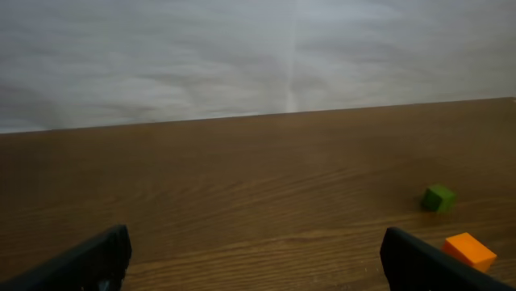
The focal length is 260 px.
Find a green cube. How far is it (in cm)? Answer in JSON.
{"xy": [438, 202], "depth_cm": 36.4}
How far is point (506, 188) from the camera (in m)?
0.414
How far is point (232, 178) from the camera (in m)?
0.430
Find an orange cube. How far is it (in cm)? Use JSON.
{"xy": [463, 246], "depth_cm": 22.6}
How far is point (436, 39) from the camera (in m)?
0.682
